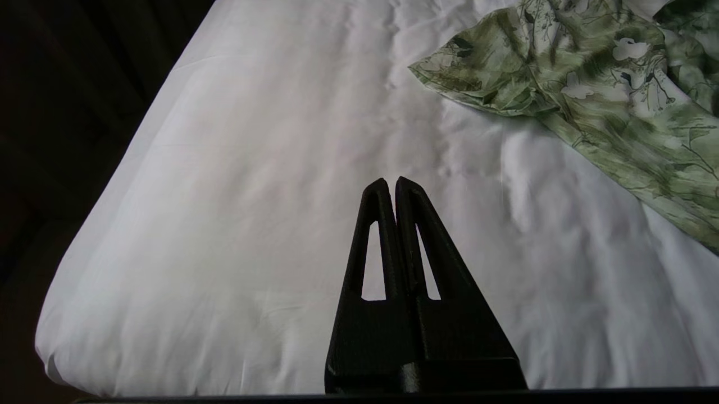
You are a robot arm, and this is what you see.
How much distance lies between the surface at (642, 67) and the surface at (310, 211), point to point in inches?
17.8
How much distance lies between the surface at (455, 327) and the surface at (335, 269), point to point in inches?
9.4
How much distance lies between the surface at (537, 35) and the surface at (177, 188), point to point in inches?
19.6
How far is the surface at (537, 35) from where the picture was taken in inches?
19.6
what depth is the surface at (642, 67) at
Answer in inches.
17.7
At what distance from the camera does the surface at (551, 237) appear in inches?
12.9
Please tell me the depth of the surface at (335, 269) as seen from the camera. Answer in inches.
12.2
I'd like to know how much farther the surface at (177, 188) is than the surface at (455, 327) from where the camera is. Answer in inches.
10.9
